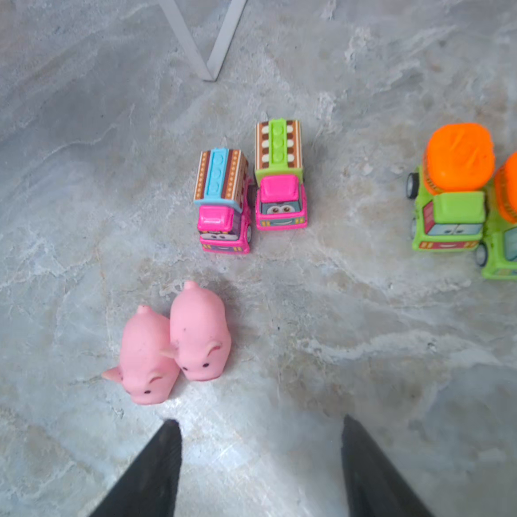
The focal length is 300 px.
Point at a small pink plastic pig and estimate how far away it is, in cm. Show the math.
Position in the image: (145, 371)
Opposite edges: (121, 344), (179, 372)
Size in the image = sqrt((179 - 121)^2 + (372 - 344)^2) = 64 px
True size: about 3.4 cm
Depth = focal length * true size / size in the image = 300 * 3.4 / 64 = 15.9 cm
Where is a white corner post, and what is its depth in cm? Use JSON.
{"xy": [208, 69], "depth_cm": 20.7}
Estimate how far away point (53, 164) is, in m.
0.239
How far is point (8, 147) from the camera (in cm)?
25.7
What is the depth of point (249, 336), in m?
0.170
